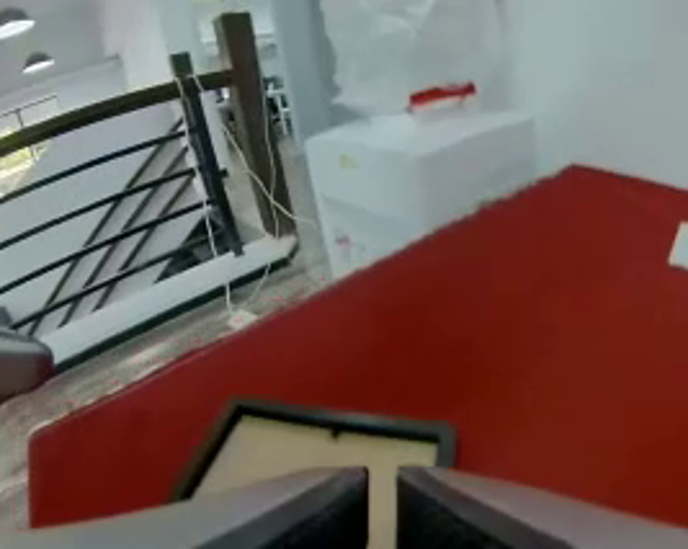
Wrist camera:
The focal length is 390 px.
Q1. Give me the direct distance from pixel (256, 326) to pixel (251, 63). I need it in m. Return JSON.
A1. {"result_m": 1.853}

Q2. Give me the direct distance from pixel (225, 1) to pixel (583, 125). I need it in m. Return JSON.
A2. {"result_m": 4.850}

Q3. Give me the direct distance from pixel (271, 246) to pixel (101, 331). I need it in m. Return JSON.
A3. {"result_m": 1.012}

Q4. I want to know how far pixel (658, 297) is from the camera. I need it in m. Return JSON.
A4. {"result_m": 0.278}

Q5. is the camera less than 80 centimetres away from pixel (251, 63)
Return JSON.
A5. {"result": false}

